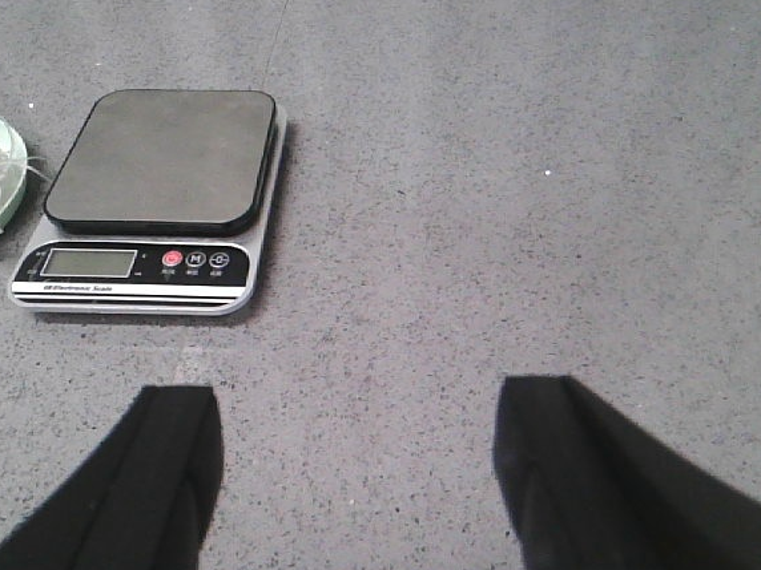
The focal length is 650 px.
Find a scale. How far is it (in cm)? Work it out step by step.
Position in the image: (153, 225)
Opposite edges: (46, 199), (271, 204)
Size in pixels = sqrt((271 - 46)^2 + (204 - 199)^2) = 225 px
Actual size: about 14.2 cm
Depth = focal length * actual size / size in pixels = 650 * 14.2 / 225 = 41.0 cm
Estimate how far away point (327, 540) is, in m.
0.31
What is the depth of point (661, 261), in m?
0.42
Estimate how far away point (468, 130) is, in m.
0.51
